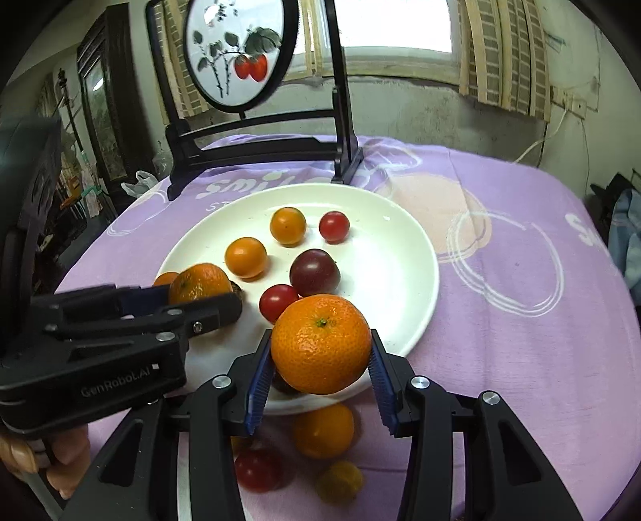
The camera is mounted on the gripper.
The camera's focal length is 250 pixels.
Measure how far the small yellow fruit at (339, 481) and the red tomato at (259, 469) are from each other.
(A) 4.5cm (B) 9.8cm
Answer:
A
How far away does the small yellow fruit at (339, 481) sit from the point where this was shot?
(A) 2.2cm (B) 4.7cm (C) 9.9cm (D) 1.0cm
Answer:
C
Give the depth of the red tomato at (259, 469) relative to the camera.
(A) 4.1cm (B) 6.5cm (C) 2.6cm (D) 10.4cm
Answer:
D
